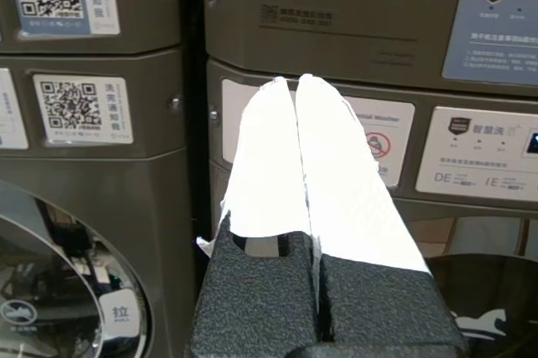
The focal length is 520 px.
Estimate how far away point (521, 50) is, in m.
0.450
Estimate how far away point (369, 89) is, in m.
0.494
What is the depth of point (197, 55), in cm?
58.2
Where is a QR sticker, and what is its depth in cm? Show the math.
Position in the image: (83, 102)
Endpoints: (41, 110), (129, 108)
Span in the image = √((129 - 41)² + (110 - 108)²) = 88 px
Physical span ≈ 9.8 cm
Distance = focal length × physical span / span in the image = 520 × 9.8 / 88 = 57.9 cm
